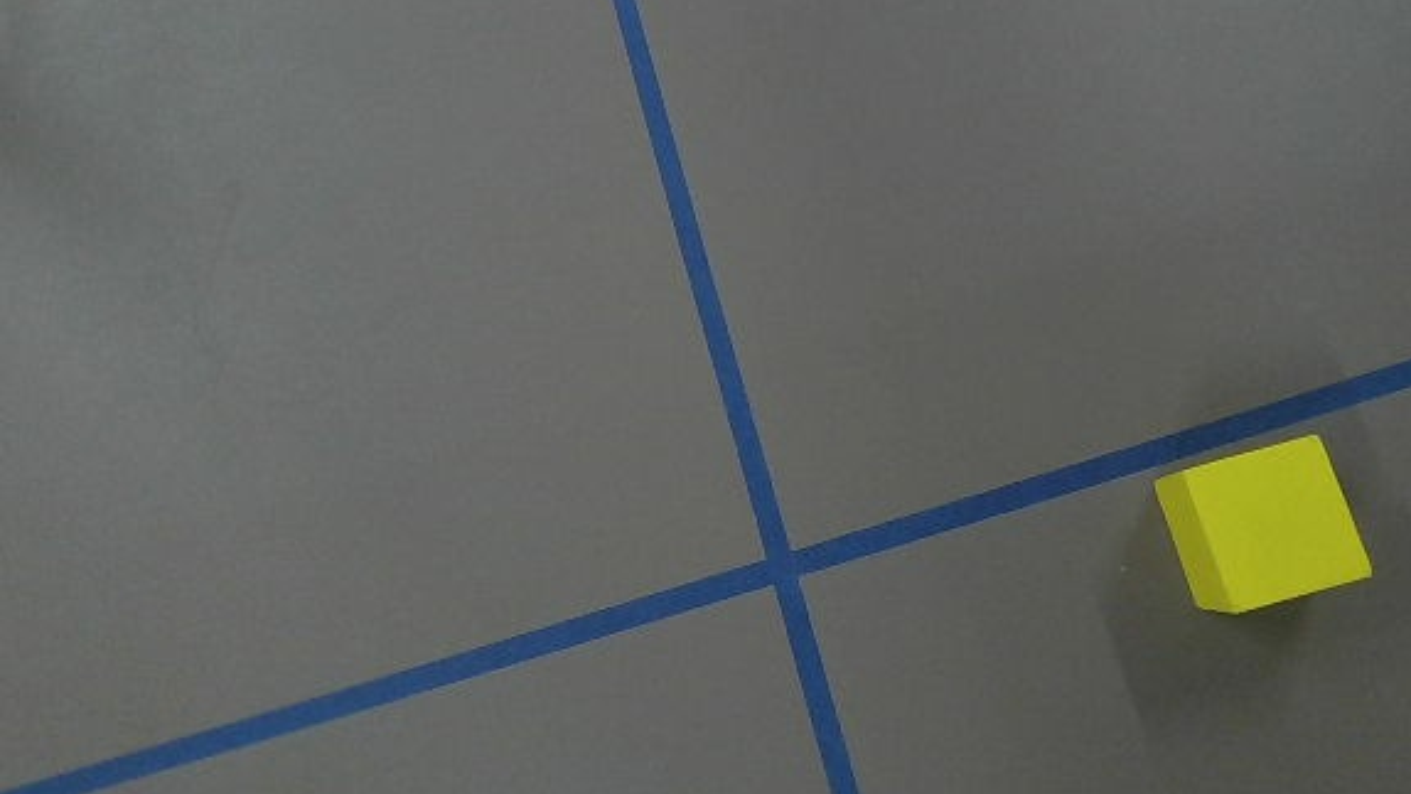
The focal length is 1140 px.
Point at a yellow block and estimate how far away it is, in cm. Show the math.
Position in the image: (1259, 524)
Edge pixels: (1241, 453), (1284, 602)
Size in the image = √((1284 − 1241)² + (602 − 453)²) = 155 px
True size ≈ 5.0 cm
Depth = focal length × true size / size in the image = 1140 × 5.0 / 155 = 36.8 cm
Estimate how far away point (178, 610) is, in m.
0.470
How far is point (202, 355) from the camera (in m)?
0.499
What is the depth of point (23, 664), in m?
0.470
